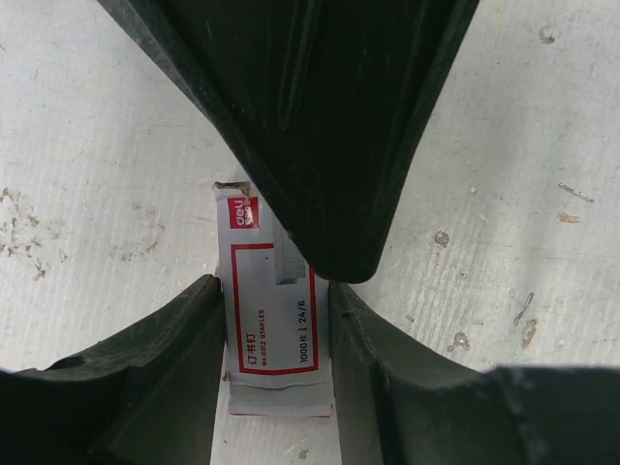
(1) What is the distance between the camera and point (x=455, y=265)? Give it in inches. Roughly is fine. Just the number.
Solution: 6
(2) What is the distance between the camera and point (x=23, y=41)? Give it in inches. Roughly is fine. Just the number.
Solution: 6
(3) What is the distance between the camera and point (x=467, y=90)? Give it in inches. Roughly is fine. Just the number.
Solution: 6
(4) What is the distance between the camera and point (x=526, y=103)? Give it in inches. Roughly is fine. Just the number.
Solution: 6
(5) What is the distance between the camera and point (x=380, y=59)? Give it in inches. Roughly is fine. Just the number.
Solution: 3
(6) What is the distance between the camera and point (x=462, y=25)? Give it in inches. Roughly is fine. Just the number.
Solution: 3
